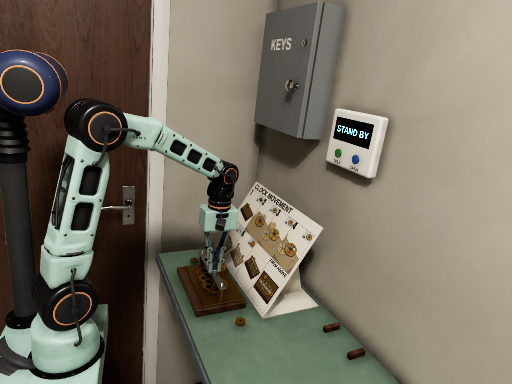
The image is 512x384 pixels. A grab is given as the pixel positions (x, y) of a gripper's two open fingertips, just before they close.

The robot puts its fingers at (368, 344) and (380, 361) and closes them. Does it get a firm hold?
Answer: No

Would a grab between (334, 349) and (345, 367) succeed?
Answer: No

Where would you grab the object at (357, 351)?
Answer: [[350, 347], [362, 364]]

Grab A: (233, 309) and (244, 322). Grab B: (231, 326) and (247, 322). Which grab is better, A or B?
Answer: B

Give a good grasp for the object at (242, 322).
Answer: [[230, 322], [249, 325]]

